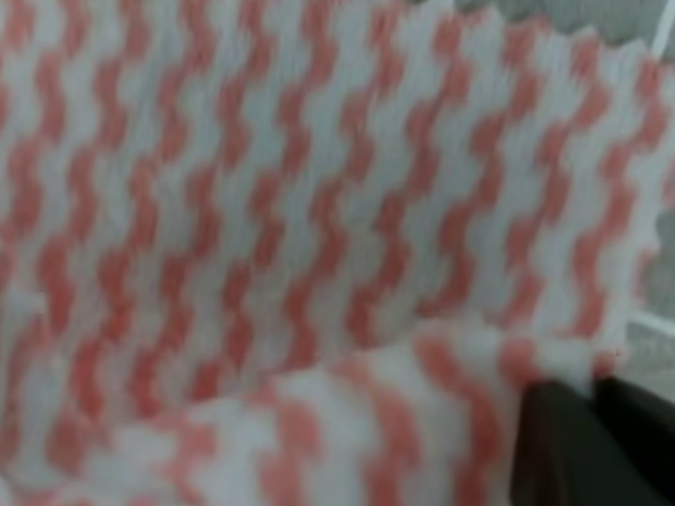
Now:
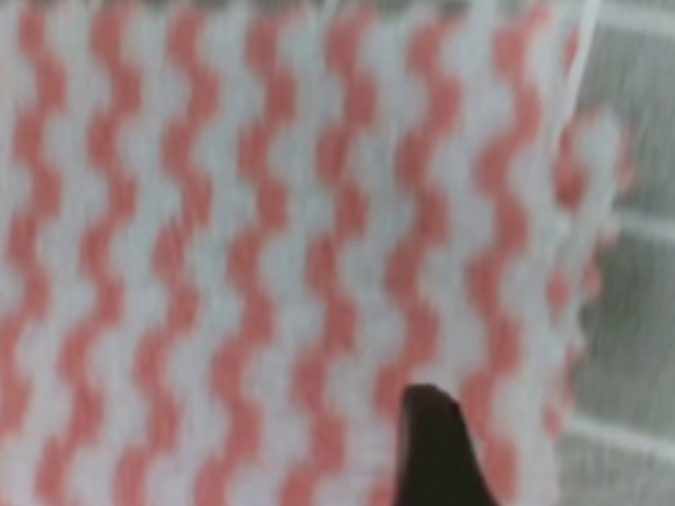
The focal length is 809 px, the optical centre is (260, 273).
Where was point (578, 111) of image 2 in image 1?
[665, 61]
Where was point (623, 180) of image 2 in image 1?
out of view
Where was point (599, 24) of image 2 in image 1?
out of view
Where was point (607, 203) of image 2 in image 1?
out of view
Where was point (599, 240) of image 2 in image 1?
out of view
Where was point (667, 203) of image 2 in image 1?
out of view
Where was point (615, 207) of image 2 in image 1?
out of view
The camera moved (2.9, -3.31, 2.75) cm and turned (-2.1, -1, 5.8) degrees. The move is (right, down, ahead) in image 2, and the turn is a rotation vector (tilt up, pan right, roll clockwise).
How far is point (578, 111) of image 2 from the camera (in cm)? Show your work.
Match in image 1: (665, 61)
Lens distortion: small
With the camera's turn undone = (665, 61) rotated by (2.1, 1, -5.8) degrees = (662, -15)
Disparity in y = -15 - 111 = -126 px
Pixels from centre = -15 - 273 = -288 px
Depth = (focal length * move down - pixels from centre * move ahead) / disparity = (809 * (-3.31) - (-288) * 2.75) / (-126) = (-2677.79 - (-792)) / (-126) = -1885.79 / (-126) = 15.0 cm
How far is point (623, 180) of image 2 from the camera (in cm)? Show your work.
Match in image 1: out of view, so can't triangulate
Estimated depth: about 14.9 cm
